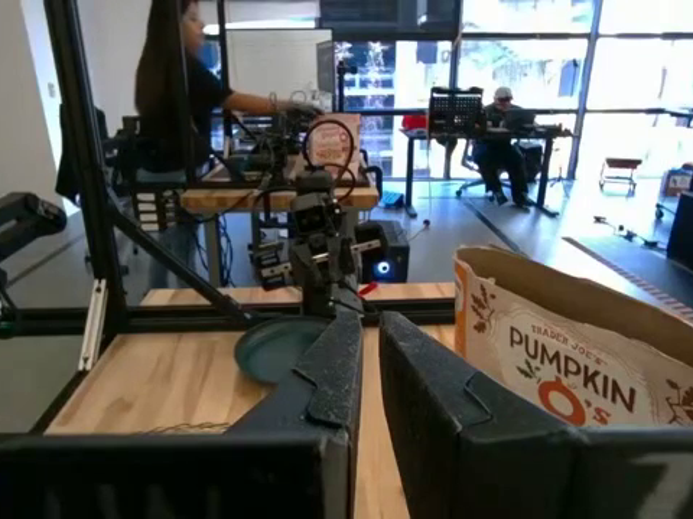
estimated depth of the point at x=546, y=35: 3.96 meters
real distance the point at x=500, y=117 to the point at x=644, y=267: 1.48 meters
farther from lens, the point at x=552, y=41 or the point at x=299, y=355: The point at x=552, y=41
est. distance the point at x=546, y=35 to the point at x=41, y=85: 4.00 meters
less depth (the point at x=41, y=85 vs the point at x=644, y=267): The point at x=644, y=267
